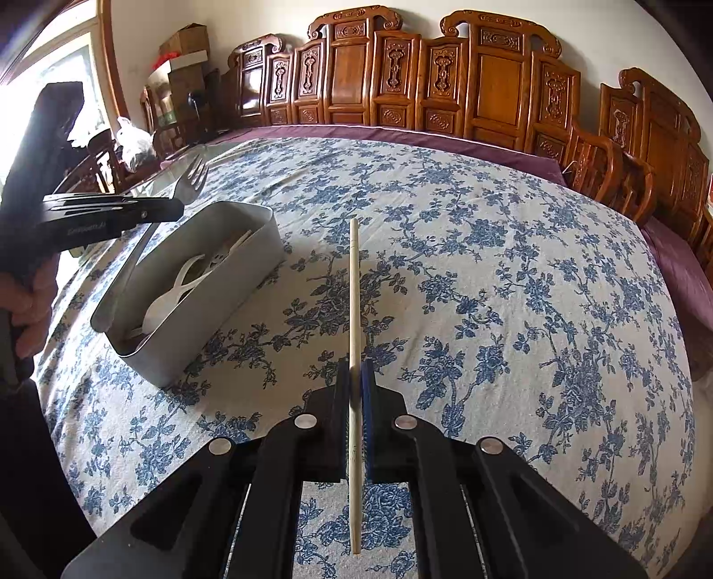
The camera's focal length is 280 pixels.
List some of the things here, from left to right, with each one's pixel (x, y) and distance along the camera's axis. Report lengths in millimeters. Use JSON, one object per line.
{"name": "white plastic spoon", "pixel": [163, 305], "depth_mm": 228}
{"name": "carved wooden chair", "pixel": [168, 139], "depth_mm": 1226}

